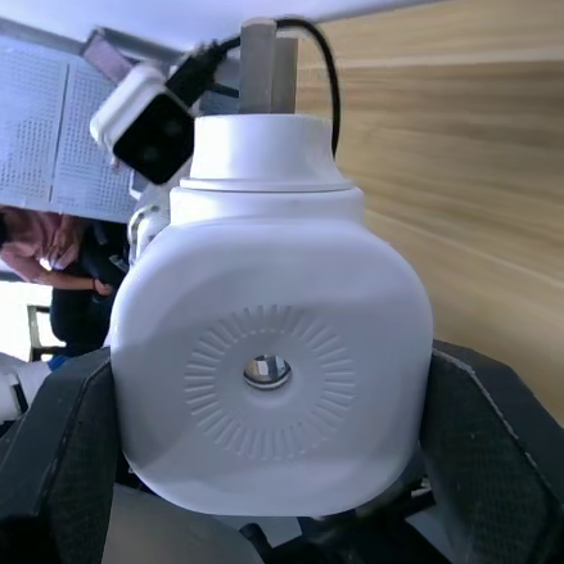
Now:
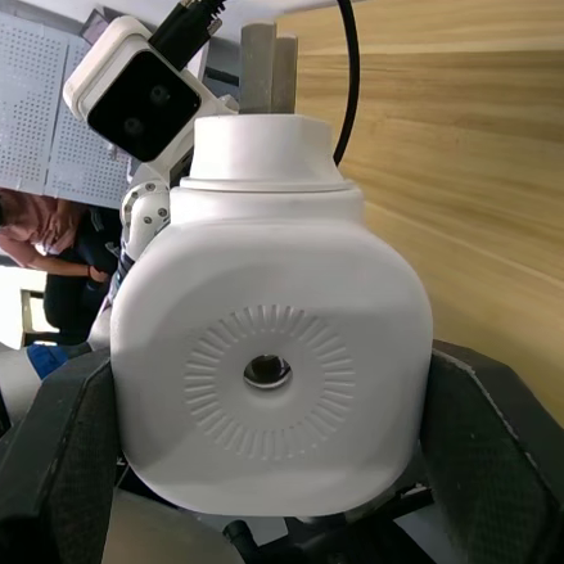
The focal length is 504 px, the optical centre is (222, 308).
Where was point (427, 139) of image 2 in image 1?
[419, 147]
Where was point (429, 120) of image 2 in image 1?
[421, 128]
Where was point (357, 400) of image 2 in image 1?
moved
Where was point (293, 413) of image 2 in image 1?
moved
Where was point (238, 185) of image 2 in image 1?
moved
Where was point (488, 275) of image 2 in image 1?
[482, 275]
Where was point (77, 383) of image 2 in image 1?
on the gripper
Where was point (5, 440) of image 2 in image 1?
on the gripper
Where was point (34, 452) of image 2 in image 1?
on the gripper
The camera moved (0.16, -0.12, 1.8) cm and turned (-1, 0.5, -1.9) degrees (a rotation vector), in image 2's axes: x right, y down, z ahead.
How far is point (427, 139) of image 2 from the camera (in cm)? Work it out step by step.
Match in image 1: (419, 147)
Lens distortion: small
With the camera's turn undone = (419, 147) rotated by (1, -0.5, 1.9) degrees = (420, 144)
Disparity in x = 420 - 427 = -7 px, too small to triangulate
Depth ≈ 40.8 cm
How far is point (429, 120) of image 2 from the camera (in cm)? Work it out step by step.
Match in image 1: (421, 128)
Lens distortion: small
With the camera's turn undone = (421, 128) rotated by (1, -0.5, 1.9) degrees = (423, 125)
Disparity in x = 423 - 429 = -6 px, too small to triangulate
Depth ≈ 41.0 cm
